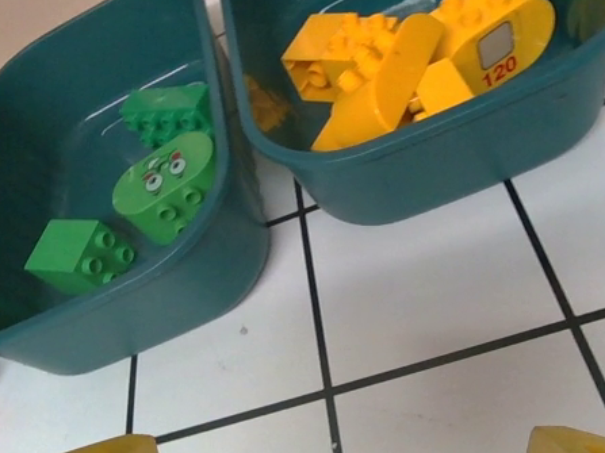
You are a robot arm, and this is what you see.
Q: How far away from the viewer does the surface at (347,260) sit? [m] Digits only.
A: 0.252
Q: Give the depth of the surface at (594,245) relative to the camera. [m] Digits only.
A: 0.208
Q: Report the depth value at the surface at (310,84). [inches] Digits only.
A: 12.3
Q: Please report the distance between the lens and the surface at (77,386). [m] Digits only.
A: 0.274
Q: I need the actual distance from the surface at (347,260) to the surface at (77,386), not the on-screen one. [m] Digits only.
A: 0.153
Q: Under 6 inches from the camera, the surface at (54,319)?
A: no
